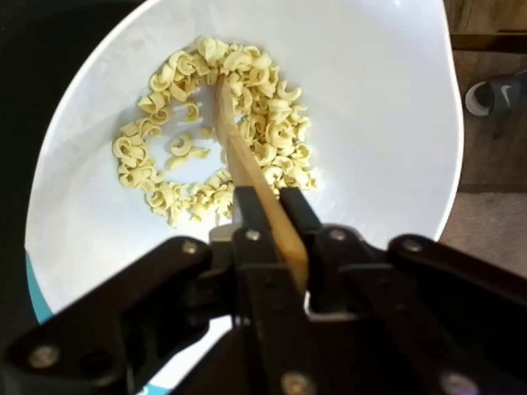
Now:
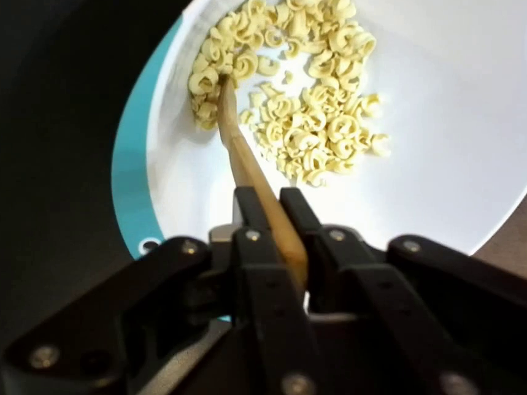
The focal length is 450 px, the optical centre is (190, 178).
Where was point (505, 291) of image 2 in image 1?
on the gripper
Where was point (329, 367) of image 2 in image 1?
on the gripper
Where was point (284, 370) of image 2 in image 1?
on the gripper
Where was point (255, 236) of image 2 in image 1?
on the gripper
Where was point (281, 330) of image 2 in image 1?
on the gripper
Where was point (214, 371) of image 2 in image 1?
on the gripper
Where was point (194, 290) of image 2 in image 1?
on the gripper
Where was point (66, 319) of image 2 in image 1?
on the gripper
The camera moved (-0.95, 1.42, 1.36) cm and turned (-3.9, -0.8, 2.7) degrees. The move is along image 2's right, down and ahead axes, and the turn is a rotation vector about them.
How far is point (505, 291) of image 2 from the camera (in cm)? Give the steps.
Match in image 1: it moves with the camera, so can't triangulate
Estimated depth ~ 10.2 cm
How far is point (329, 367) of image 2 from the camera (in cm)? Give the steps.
Match in image 1: it moves with the camera, so can't triangulate
Estimated depth ~ 8.3 cm
